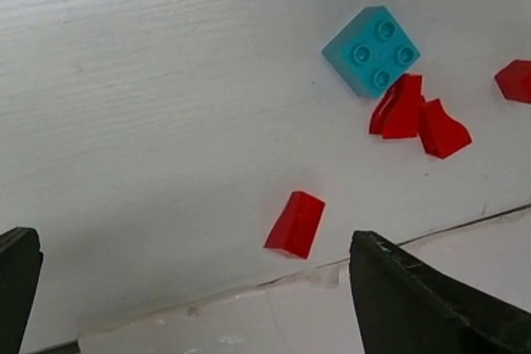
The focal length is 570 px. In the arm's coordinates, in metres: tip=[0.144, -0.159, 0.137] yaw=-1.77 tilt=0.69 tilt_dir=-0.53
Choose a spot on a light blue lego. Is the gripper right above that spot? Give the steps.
Light blue lego: pixel (370, 52)
Going straight down, the gripper lands at: (133, 151)
Gap right in the image ≈ 0.109 m
Gap up in the image ≈ 0.046 m
Image right, in the arm's axes = (cos(yaw), sin(yaw)) = (cos(-1.77), sin(-1.77)) = (-0.198, -0.980)
Image up, in the arm's axes = (-sin(yaw), cos(yaw)) = (0.980, -0.198)
Move = gap right × image right + gap up × image up = 0.109 × (-0.198, -0.980) + 0.046 × (0.980, -0.198) = (0.023, -0.116) m
New position = tip + move = (0.144, -0.159) + (0.023, -0.116) = (0.167, -0.275) m
Distance to move = √(0.023² + (-0.116)²) = 0.118 m
Lined up (within 0.02 m)? 0.118 ≥ 0.02, so no
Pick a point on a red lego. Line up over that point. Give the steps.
Red lego: pixel (294, 231)
Going straight down, the gripper lands at: (133, 151)
Gap right in the image ≈ 0.078 m
Gap up in the image ≈ -0.042 m
Image right, in the arm's axes = (cos(yaw), sin(yaw)) = (cos(-1.77), sin(-1.77)) = (-0.198, -0.980)
Image up, in the arm's axes = (-sin(yaw), cos(yaw)) = (0.980, -0.198)
Move = gap right × image right + gap up × image up = 0.078 × (-0.198, -0.980) + (-0.042) × (0.980, -0.198) = (-0.057, -0.068) m
New position = tip + move = (0.144, -0.159) + (-0.057, -0.068) = (0.087, -0.227) m
Distance to move = √((-0.057)² + (-0.068)²) = 0.089 m
Lined up to begin with (within 0.02 m)? 0.089 ≥ 0.02, so no
